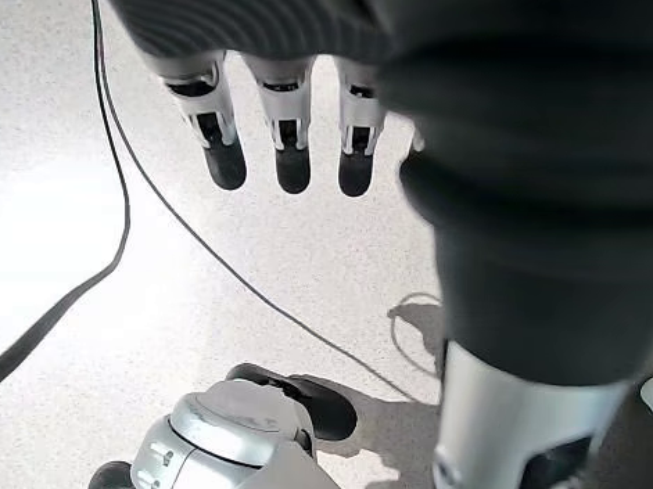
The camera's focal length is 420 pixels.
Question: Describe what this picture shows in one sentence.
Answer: Silver and black robotic fingers hang over a pale speckled floor with dark cables running across it, with a rounded silver and white robot part with black ends below.

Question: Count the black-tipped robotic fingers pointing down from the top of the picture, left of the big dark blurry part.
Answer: Three

Question: What depth would a depth sensor at the camera report for the surface at [79, 68]? No need to be exact.
Answer: It's roughly 64 cm from the lens.

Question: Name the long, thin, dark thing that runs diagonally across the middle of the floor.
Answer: A cable

